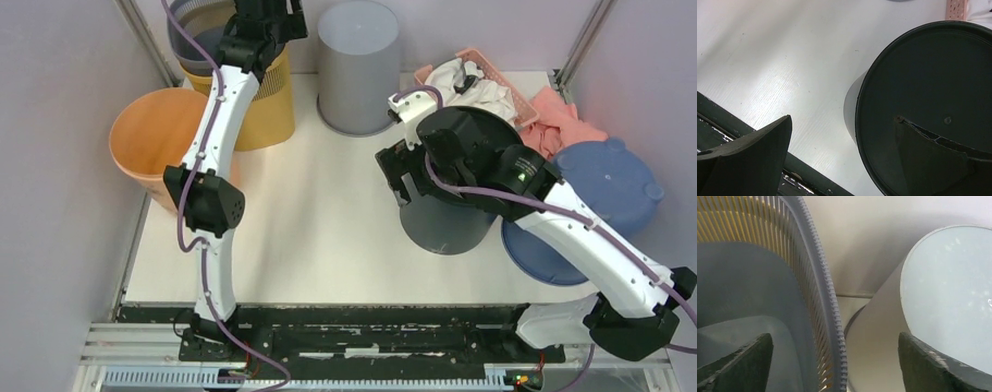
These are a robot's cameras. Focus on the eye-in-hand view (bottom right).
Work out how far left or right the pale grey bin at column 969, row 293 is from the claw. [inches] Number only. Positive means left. -5.3
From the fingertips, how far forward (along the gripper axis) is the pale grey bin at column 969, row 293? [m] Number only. 0.086
